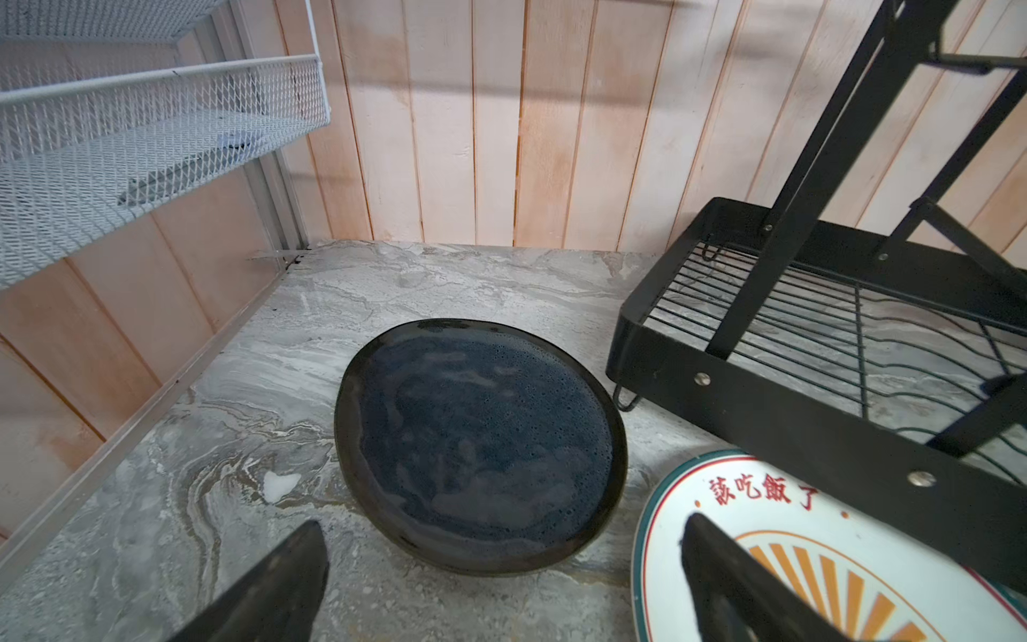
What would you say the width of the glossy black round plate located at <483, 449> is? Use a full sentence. The width across the glossy black round plate located at <483, 449> works out to 17.3 cm.
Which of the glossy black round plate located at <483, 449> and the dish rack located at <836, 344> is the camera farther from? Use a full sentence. Checking the glossy black round plate located at <483, 449> against the dish rack located at <836, 344>, the farther from the camera turns out to be the dish rack.
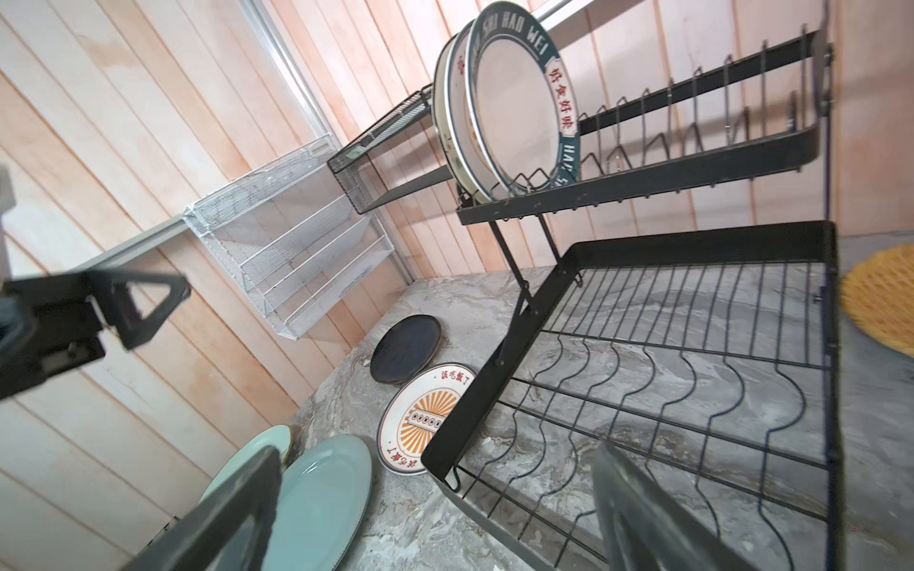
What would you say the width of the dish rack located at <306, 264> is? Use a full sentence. The width across the dish rack located at <306, 264> works out to 28.7 cm.
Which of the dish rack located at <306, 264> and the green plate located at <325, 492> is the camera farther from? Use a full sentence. Checking the dish rack located at <306, 264> against the green plate located at <325, 492>, the farther from the camera turns out to be the dish rack.
